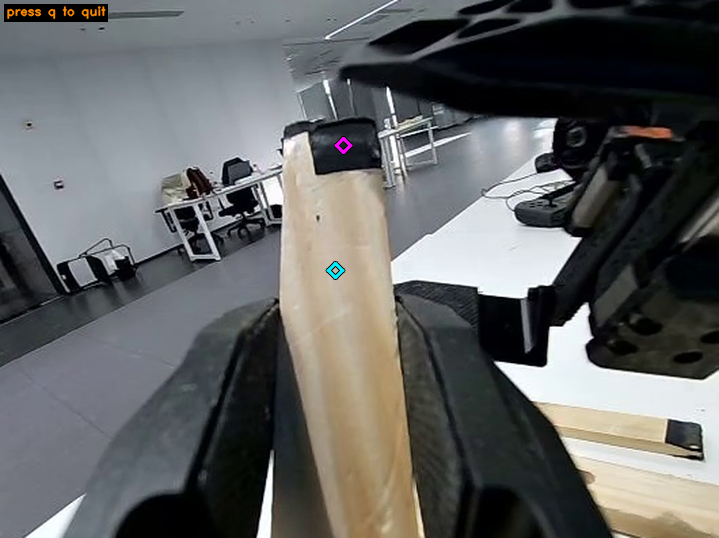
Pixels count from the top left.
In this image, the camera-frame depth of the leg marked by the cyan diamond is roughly 95 mm.
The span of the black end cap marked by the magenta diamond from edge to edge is 17 mm.
